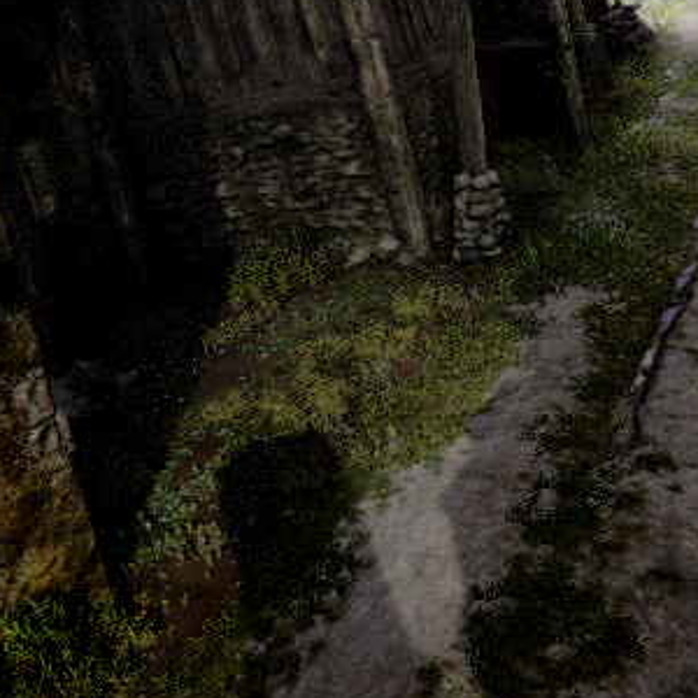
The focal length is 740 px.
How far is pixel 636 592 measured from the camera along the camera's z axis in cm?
517

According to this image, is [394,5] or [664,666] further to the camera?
[394,5]

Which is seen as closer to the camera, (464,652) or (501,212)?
(464,652)

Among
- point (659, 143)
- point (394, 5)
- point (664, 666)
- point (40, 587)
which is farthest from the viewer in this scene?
point (659, 143)

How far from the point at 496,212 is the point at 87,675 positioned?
24.6ft

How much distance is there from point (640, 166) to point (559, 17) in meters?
3.69

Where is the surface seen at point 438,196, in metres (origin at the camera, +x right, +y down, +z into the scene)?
(1.62, -2.73, 13.00)

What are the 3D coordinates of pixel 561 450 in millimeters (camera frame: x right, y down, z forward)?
(1941, 905, 6660)

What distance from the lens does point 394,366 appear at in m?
8.90

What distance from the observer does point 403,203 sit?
445 inches

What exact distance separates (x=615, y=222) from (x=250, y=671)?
804 centimetres

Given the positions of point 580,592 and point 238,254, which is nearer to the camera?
point 580,592

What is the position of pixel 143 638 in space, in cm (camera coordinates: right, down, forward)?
(-143, 208, 628)

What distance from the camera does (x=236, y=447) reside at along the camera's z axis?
8.23 meters

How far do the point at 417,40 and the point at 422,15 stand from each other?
0.81 meters

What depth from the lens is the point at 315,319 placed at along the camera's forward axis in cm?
1042

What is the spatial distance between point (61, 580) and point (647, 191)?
974 cm

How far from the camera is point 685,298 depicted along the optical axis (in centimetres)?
838

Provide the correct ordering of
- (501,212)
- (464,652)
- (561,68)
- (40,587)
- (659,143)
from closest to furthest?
(464,652) → (40,587) → (501,212) → (659,143) → (561,68)

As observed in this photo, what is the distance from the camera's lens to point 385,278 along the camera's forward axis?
10892mm

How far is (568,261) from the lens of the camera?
956 cm

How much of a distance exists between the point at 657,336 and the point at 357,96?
5.87 m

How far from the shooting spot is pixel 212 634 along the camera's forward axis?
622 cm
